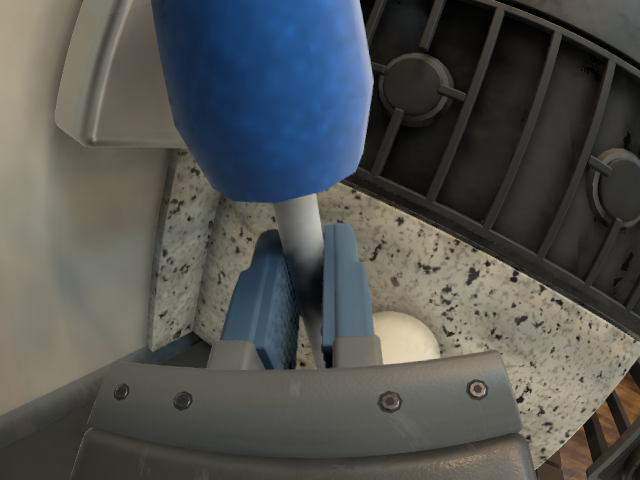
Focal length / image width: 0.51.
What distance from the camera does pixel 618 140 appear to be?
23.7cm

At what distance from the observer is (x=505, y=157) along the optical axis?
303 mm

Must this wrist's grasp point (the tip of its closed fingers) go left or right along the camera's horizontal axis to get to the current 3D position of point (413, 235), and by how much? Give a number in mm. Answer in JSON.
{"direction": "right", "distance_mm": 110}

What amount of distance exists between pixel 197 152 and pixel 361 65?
0.04 metres

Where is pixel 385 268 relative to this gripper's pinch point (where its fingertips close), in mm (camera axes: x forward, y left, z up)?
(256, -82, -25)

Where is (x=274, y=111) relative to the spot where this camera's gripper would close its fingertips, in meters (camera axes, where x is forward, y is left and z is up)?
(-0.074, 0.005, 0.034)

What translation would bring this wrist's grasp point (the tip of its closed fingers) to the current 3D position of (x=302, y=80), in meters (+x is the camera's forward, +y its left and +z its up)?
(-0.076, 0.000, 0.039)

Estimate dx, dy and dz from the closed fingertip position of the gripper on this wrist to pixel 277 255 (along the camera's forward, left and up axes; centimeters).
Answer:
(-2.3, 1.1, 0.5)

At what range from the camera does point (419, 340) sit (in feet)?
1.10

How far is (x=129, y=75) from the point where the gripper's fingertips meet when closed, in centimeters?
18.5

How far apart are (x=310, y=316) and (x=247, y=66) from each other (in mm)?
97

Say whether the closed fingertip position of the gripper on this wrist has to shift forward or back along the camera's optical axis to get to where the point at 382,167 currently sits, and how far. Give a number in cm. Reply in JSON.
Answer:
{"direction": "forward", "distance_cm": 20.9}

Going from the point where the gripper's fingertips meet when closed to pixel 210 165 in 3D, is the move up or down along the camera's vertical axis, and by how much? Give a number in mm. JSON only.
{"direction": "up", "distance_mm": 27}

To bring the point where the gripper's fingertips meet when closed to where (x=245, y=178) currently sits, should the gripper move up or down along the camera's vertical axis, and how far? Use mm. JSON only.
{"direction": "up", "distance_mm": 23}

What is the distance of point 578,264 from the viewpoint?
0.926 feet

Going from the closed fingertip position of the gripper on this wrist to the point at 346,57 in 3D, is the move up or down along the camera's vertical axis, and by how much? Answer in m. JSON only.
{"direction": "up", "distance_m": 0.046}

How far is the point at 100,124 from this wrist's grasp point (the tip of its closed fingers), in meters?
0.18

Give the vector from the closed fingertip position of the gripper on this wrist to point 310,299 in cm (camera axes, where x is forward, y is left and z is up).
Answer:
(-1.1, 0.0, -1.2)

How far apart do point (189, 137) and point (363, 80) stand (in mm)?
41

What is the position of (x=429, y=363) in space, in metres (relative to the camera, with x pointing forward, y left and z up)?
(0.062, -0.023, -0.025)
